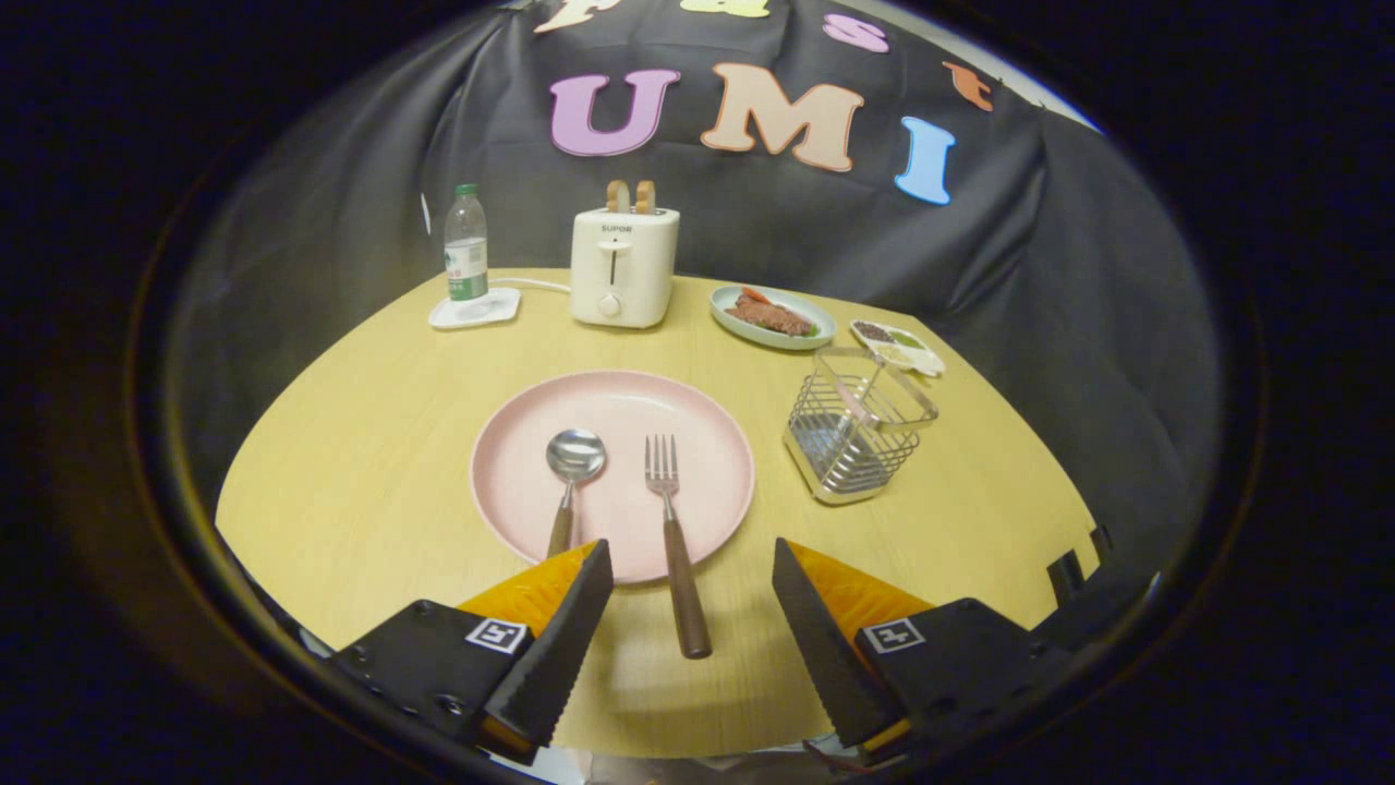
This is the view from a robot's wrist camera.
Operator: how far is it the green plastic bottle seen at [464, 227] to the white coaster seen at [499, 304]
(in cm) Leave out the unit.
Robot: 15.6
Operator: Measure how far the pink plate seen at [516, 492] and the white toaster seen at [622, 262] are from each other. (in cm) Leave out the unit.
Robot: 31.1
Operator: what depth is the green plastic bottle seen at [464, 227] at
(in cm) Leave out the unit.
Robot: 33.0
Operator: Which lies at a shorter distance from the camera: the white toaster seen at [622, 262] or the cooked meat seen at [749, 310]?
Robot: white toaster
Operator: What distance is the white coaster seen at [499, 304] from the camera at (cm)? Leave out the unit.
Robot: 45.4
